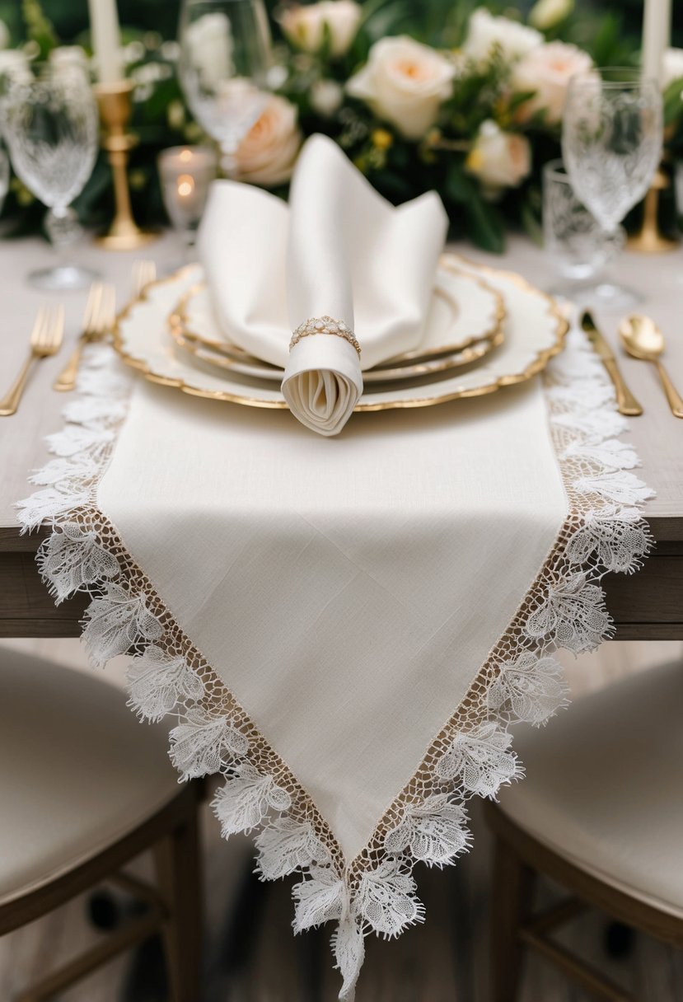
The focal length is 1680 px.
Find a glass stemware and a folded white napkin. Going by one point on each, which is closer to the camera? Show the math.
Glass stemware: pixel (612, 148), depth ≈ 133.9 cm
Folded white napkin: pixel (320, 278), depth ≈ 111.4 cm
Compare the depths: 111.4 < 133.9
Closer: folded white napkin
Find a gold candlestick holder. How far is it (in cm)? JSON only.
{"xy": [119, 162], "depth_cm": 157.5}
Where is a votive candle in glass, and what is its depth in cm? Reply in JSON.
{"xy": [186, 186], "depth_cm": 145.7}
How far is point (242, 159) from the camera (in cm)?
153.7
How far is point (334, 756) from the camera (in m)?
1.059
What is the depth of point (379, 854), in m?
1.062
